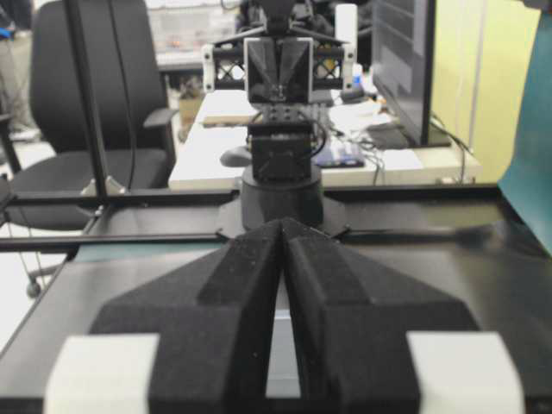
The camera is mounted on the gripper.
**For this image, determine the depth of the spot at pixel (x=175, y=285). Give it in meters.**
It's 0.092 m away.

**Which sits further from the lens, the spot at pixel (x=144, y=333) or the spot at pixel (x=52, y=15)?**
That's the spot at pixel (x=52, y=15).

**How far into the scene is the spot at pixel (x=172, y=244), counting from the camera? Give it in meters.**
The spot at pixel (x=172, y=244) sits about 0.774 m away.

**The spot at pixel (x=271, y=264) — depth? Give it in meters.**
It's roughly 0.115 m from the lens.

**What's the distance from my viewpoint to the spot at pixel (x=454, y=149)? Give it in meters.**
Roughly 1.188 m.

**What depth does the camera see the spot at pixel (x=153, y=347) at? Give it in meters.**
About 0.078 m from the camera.

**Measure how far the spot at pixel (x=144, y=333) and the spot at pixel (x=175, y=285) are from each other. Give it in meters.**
It's about 0.015 m.

